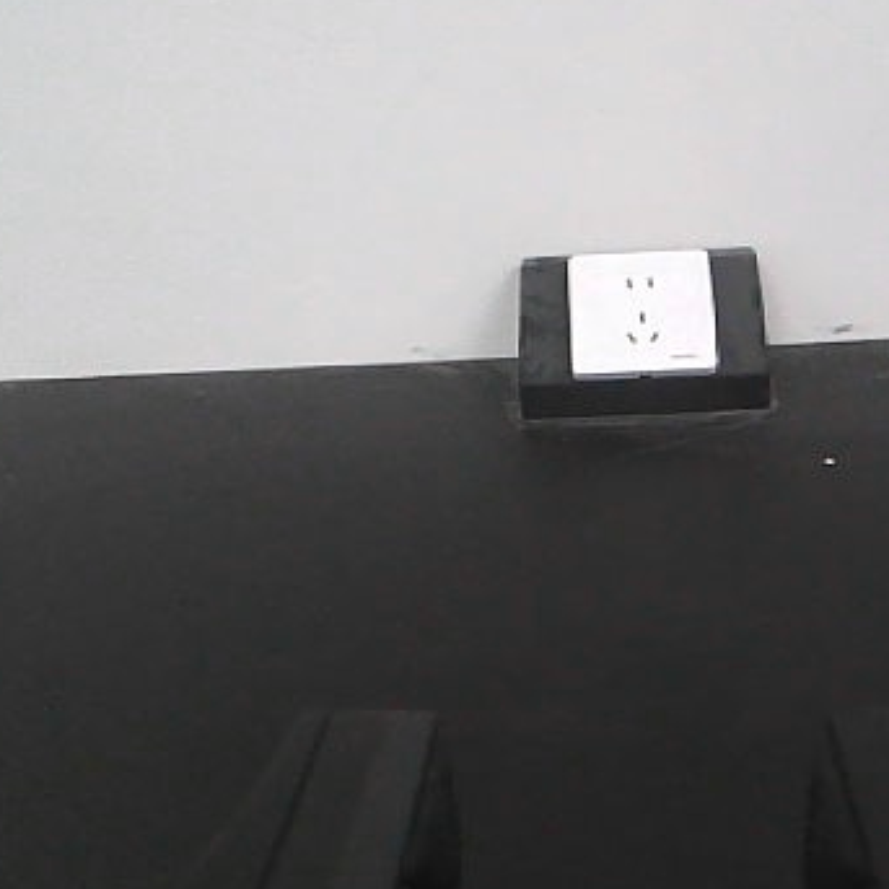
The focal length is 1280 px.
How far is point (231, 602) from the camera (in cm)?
60.6
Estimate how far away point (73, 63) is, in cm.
73.3
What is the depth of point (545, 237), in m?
0.791
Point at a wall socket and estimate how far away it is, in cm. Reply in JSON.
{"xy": [638, 307], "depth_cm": 76.1}
